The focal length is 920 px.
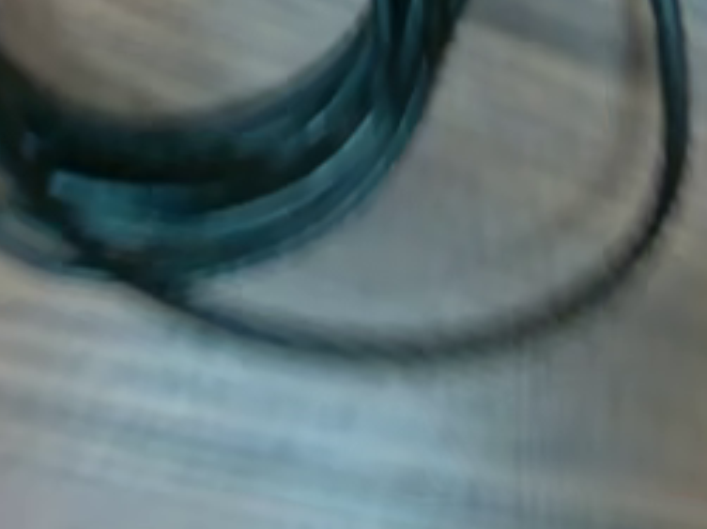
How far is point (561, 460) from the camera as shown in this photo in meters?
0.20

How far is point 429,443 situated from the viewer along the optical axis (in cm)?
20.4

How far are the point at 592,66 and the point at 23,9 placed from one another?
11.2 cm

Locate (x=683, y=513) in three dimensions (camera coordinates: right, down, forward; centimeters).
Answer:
(7.4, 5.6, 20.0)

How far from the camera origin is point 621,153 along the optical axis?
6.94 inches

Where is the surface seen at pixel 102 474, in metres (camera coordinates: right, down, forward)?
(-0.059, 0.050, 0.220)

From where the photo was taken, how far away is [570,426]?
19.7 cm

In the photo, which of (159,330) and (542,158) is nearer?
(542,158)

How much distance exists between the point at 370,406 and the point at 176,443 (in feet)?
0.15

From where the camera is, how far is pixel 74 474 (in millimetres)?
221

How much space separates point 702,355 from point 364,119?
0.09 metres

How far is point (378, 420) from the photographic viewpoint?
0.668ft

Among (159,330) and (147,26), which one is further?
(159,330)

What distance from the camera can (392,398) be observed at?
0.20 m

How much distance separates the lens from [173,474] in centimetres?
21.7

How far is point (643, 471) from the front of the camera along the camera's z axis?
0.650 feet

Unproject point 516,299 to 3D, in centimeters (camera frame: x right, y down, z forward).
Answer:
(3.4, 0.7, 18.9)

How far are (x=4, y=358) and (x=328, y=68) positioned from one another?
0.331 feet

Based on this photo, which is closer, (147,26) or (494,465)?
(147,26)

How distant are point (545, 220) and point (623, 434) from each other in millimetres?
52

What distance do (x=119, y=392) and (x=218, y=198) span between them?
0.05 m
